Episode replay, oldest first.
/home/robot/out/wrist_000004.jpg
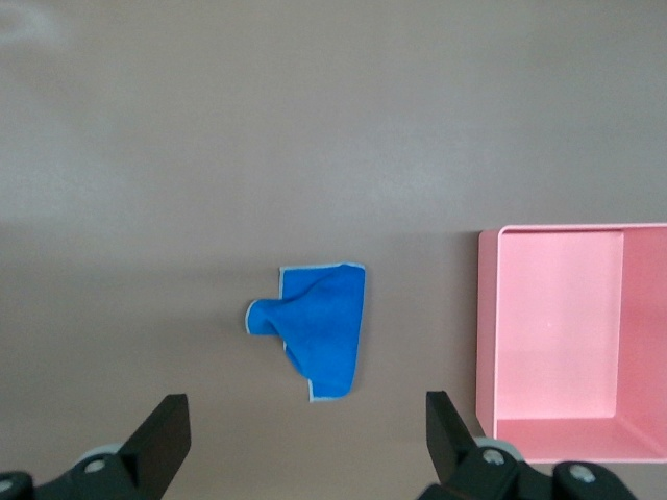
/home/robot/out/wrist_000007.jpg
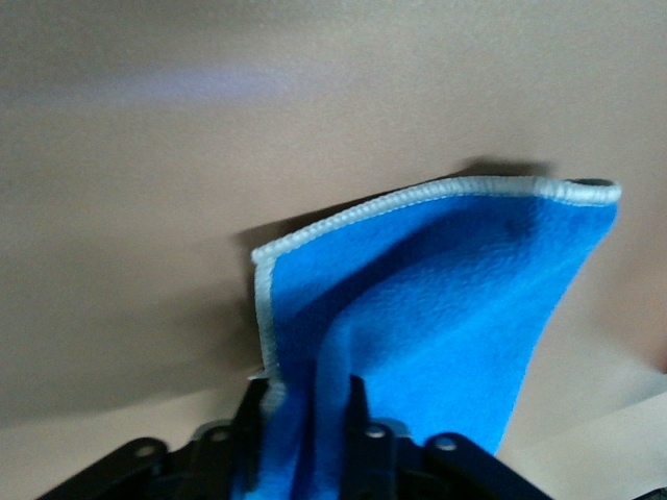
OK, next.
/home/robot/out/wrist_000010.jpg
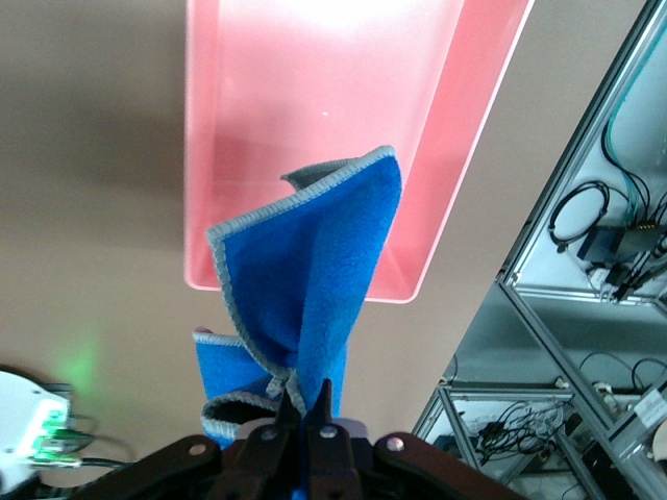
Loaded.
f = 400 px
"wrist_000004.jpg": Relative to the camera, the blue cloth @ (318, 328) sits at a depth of 591 mm.
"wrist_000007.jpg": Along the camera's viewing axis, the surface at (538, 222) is 131 mm out.
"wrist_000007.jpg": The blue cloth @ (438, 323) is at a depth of 136 mm.
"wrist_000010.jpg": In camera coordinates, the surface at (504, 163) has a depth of 481 mm.
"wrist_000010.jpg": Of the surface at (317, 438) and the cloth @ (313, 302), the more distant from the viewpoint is the cloth @ (313, 302).
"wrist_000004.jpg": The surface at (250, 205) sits 620 mm from the camera.
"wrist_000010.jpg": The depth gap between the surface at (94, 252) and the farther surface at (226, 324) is 93 mm.
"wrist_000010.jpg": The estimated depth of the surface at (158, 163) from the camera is 423 mm.
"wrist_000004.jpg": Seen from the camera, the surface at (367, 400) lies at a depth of 644 mm.
